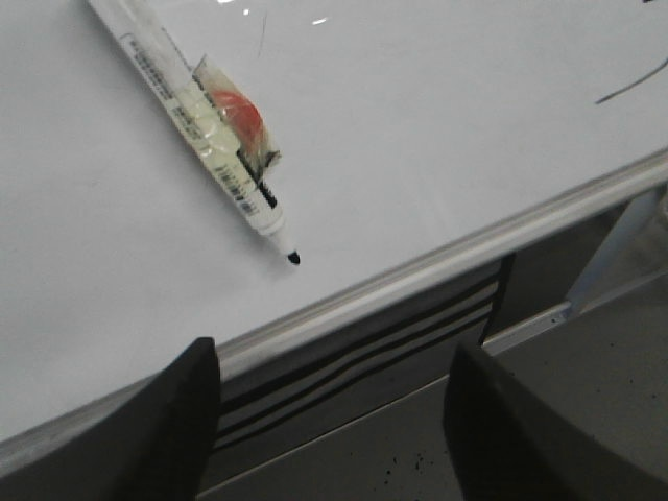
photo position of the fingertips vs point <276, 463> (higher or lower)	higher
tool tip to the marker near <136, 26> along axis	9.9 cm
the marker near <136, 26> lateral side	left
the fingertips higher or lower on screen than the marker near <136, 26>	lower
